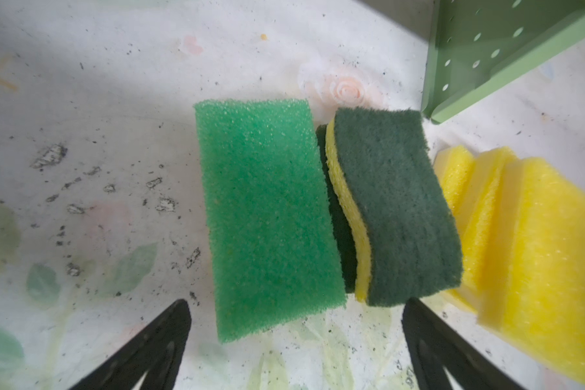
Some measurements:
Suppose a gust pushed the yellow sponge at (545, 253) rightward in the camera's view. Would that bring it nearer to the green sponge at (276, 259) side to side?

No

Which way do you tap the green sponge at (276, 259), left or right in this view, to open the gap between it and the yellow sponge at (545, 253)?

Left

